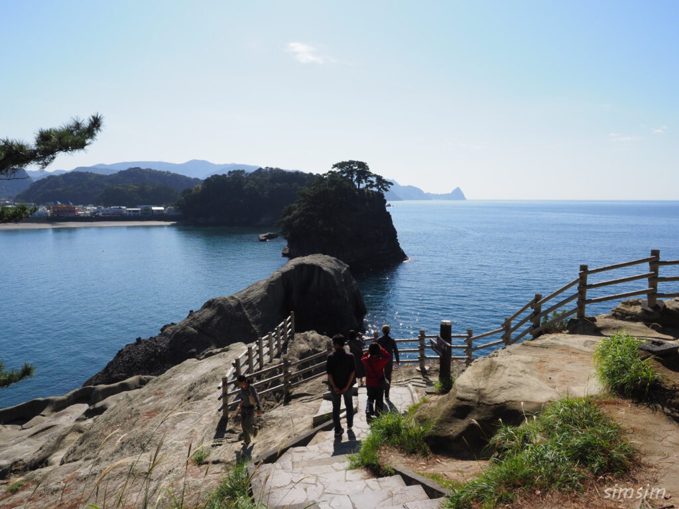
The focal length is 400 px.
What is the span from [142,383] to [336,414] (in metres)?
18.3

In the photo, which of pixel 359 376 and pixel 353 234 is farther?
pixel 353 234

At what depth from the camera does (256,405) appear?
8.45 m

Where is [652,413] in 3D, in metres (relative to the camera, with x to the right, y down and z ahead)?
(4.31, 2.19, 5.50)

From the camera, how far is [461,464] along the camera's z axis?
5840mm

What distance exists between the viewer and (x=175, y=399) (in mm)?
13359

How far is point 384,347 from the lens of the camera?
10.1m

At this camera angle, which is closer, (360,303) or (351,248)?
(360,303)

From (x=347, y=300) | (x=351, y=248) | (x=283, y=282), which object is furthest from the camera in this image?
(x=351, y=248)

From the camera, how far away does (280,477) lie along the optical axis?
5.71m

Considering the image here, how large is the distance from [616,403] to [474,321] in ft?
102

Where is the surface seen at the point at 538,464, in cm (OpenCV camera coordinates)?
(231, 244, 464)

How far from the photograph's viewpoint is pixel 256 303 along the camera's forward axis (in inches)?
1033

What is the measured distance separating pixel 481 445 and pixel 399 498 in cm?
191

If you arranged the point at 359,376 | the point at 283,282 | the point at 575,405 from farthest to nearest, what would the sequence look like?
the point at 283,282 → the point at 359,376 → the point at 575,405

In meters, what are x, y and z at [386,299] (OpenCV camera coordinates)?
(5.40, 5.25, 46.16)

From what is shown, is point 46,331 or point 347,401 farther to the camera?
point 46,331

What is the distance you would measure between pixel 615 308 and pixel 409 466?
33.4 feet

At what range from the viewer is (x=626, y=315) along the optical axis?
460 inches

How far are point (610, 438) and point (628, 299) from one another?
981cm

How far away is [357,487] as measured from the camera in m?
5.29

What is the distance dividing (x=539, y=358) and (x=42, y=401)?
24.3m

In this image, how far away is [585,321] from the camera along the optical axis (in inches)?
455
